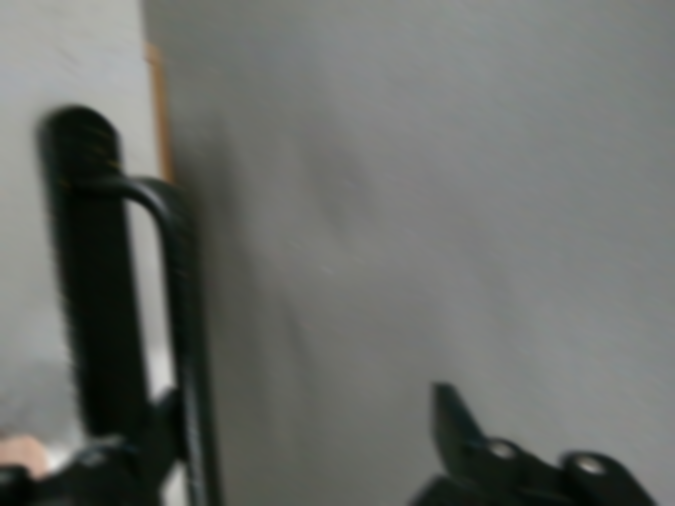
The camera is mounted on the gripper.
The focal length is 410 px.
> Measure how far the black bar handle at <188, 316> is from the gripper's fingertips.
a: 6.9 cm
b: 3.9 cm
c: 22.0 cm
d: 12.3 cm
a: 6.9 cm
